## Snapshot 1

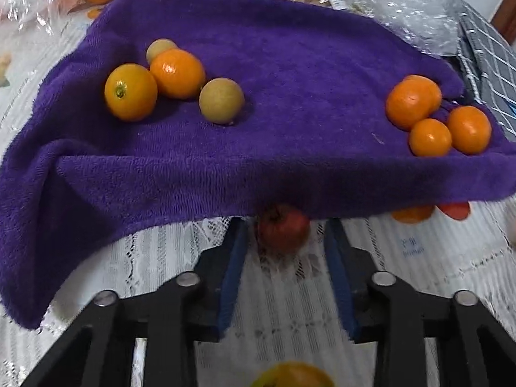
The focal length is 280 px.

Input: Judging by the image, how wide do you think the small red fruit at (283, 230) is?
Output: Side to side, the width of the small red fruit at (283, 230) is about 1.0 inches.
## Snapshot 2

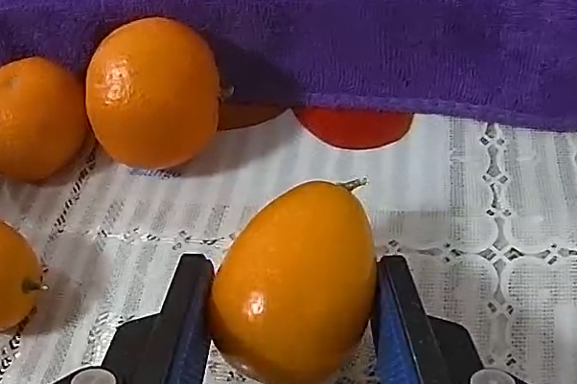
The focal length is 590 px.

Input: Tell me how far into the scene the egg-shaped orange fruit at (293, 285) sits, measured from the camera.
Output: By my estimate, the egg-shaped orange fruit at (293, 285) is 3.8 inches from the camera.
